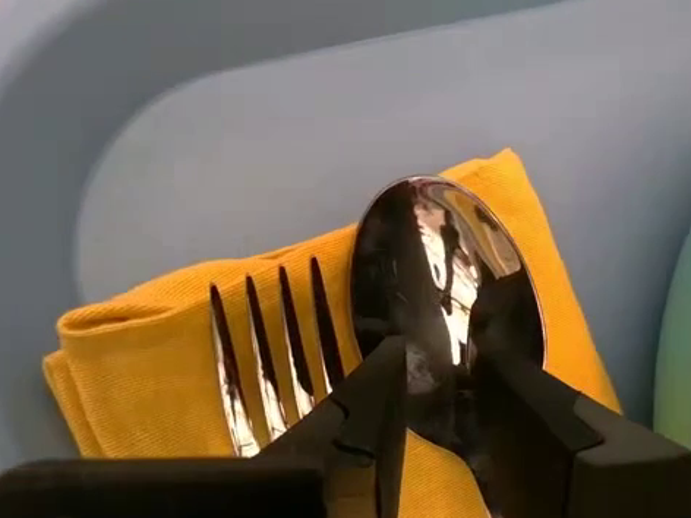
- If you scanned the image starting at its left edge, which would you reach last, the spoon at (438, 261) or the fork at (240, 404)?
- the spoon
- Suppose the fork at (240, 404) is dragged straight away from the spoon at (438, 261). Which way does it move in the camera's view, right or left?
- left
